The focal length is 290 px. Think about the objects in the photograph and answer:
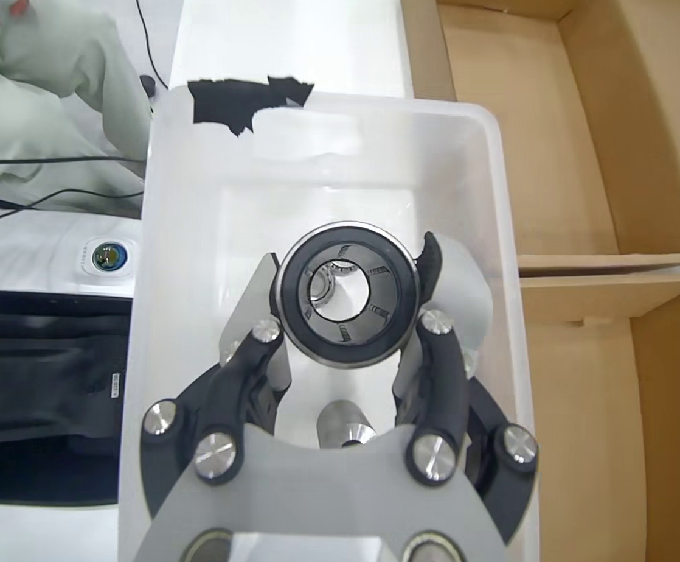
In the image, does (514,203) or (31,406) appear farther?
(31,406)

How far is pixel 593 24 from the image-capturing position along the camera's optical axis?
0.260 meters

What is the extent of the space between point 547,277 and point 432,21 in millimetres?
218

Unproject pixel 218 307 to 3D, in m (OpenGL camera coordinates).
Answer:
(-0.096, -0.020, -0.227)

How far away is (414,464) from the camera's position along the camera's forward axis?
5.8 cm

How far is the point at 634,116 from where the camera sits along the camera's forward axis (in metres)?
0.241

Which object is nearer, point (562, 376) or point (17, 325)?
point (562, 376)

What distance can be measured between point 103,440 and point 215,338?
481mm

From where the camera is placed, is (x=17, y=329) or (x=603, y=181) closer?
(x=603, y=181)

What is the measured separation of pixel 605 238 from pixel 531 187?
0.291 ft

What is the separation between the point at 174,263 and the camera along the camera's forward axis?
0.168 m

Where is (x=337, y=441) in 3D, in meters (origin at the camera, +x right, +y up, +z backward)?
(-0.002, -0.094, -0.179)

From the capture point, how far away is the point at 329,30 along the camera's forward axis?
10.37 inches

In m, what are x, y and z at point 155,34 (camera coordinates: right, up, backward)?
(-0.611, 0.806, -0.831)

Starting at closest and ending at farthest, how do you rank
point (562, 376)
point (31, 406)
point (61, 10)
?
point (562, 376)
point (61, 10)
point (31, 406)

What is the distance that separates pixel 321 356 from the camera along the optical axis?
0.101m

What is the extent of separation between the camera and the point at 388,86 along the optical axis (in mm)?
264

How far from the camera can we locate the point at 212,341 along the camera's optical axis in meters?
0.223

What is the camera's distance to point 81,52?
382 millimetres

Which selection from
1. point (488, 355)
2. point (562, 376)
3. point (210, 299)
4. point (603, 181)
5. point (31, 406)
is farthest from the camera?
point (31, 406)

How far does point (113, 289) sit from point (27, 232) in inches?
6.74

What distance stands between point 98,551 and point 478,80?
0.852 m
